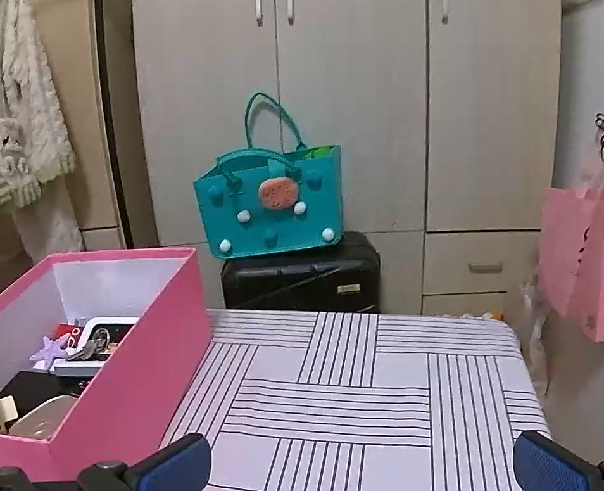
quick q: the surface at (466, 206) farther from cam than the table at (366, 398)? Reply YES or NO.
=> YES
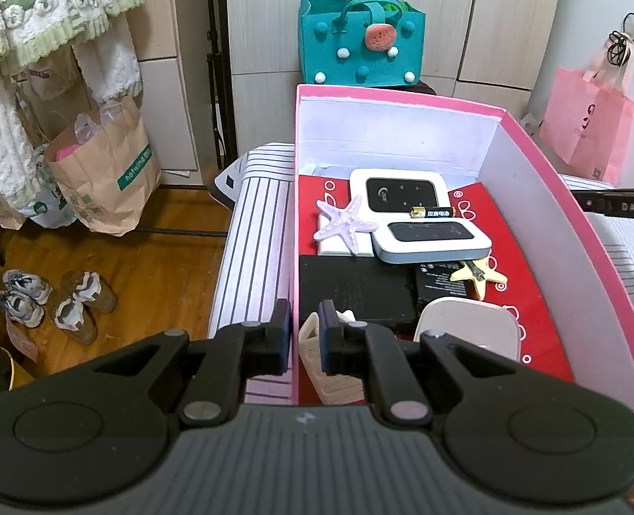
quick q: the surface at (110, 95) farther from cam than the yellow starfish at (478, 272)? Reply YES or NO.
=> YES
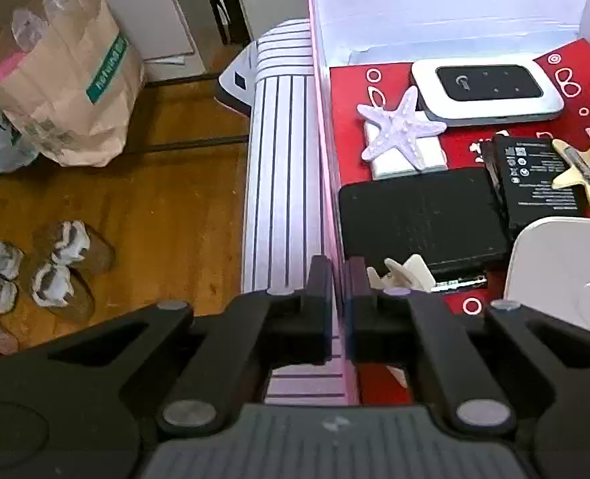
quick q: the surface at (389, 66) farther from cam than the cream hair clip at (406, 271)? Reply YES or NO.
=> YES
